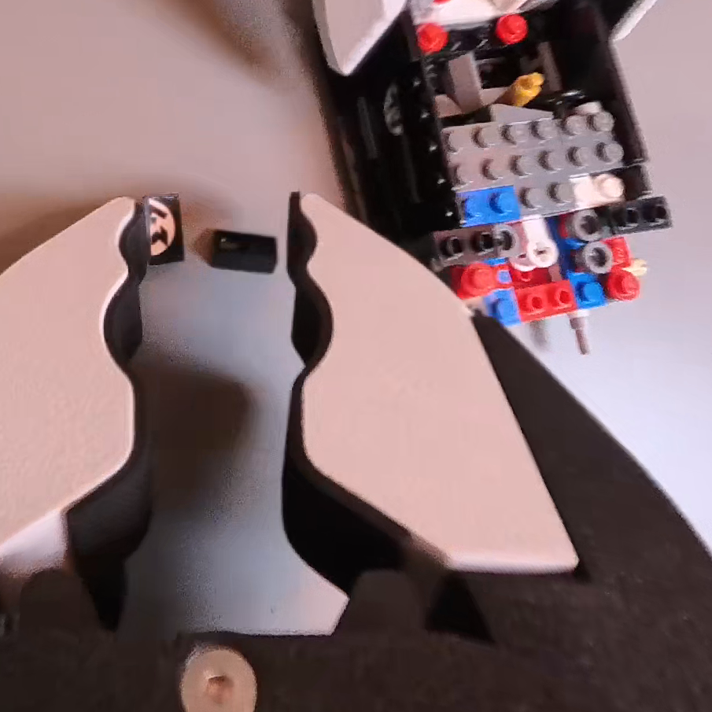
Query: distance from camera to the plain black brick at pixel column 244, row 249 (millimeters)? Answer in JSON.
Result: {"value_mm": 151}
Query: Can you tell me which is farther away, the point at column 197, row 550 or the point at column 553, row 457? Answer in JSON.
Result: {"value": "point at column 197, row 550"}
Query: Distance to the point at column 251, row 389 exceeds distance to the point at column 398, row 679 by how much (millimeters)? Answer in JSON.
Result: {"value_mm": 98}
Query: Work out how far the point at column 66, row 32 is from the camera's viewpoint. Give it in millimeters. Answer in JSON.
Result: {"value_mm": 138}
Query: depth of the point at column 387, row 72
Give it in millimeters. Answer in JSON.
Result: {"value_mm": 151}
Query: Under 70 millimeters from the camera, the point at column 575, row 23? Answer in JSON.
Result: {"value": false}
